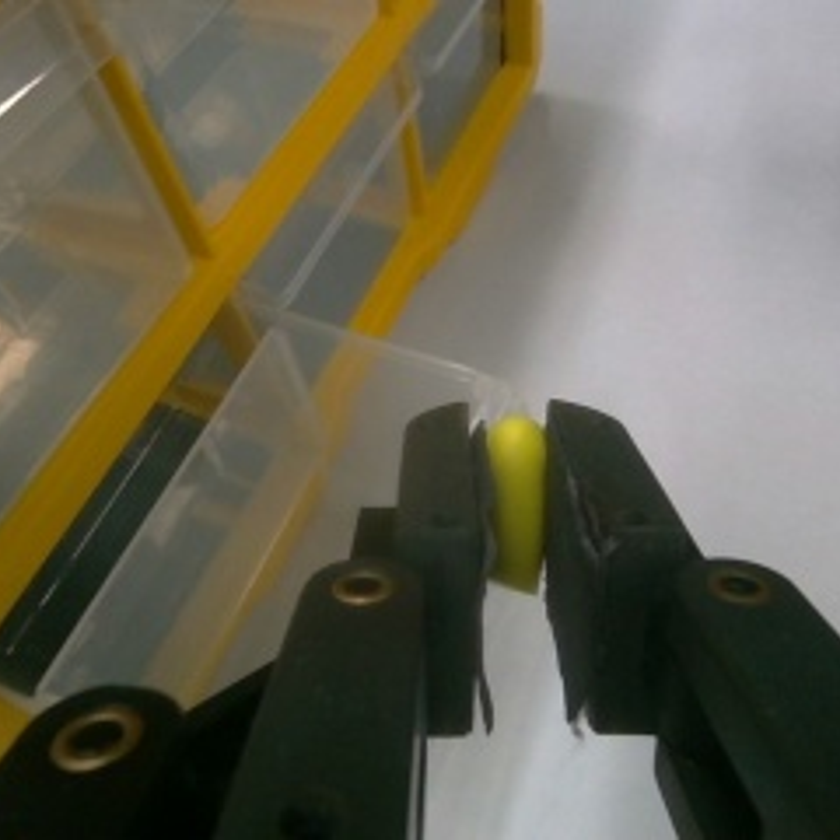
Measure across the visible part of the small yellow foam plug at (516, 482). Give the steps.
Physical size ~ 2.0 cm
Edge pixels: (516, 418), (516, 586)
Size in the image = 586 - 418 = 168 px
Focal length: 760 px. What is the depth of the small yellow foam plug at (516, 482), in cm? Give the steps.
Depth = focal length * physical size / size in the image = 760 * 2.0 / 168 = 9.0 cm
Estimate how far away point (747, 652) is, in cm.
6.1
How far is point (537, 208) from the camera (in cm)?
37.3
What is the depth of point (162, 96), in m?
0.179
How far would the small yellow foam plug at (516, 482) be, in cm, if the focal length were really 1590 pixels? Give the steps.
Depth = focal length * physical size / size in the image = 1590 * 2.0 / 168 = 18.9 cm
